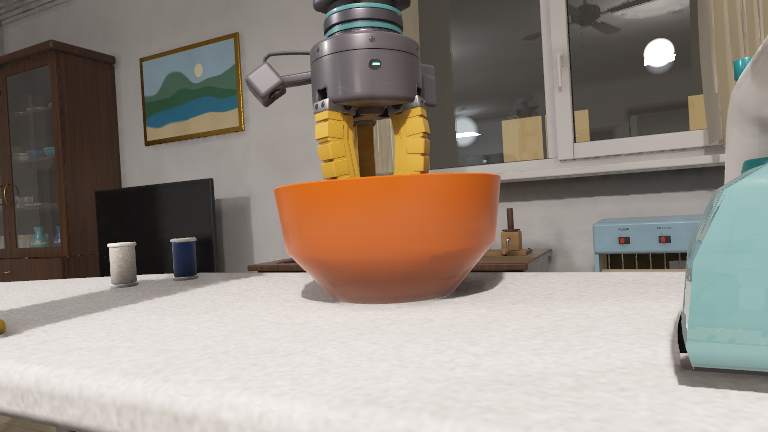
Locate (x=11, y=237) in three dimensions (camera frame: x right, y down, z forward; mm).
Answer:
(-2348, 135, 3270)

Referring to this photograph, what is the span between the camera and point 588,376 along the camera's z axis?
0.198 m

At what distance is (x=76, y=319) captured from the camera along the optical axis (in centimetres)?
39.2

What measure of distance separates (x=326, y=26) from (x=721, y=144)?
6.159ft

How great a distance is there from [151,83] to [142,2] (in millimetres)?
518

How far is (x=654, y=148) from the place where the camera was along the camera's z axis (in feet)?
6.270

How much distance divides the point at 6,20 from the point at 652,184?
14.636 ft

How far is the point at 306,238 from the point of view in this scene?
14.46 inches

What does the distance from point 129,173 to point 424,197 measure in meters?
3.420

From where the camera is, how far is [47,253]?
3.108 metres

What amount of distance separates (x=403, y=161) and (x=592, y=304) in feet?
0.552

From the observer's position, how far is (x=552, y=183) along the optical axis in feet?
7.115

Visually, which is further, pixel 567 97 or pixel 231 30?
pixel 231 30

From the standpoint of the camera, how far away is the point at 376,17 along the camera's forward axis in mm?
387

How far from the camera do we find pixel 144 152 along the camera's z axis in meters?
3.256

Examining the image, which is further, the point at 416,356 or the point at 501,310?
the point at 501,310

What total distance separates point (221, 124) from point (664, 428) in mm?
3027

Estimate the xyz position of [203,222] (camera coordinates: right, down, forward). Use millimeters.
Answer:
(-932, 34, 2680)

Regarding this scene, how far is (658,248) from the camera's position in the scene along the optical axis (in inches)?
61.36

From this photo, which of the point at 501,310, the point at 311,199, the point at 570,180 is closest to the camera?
the point at 501,310

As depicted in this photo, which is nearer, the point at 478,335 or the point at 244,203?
the point at 478,335

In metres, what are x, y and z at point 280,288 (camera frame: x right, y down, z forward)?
(-0.099, 0.070, 0.499)

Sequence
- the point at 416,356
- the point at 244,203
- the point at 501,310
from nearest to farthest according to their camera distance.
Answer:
the point at 416,356, the point at 501,310, the point at 244,203
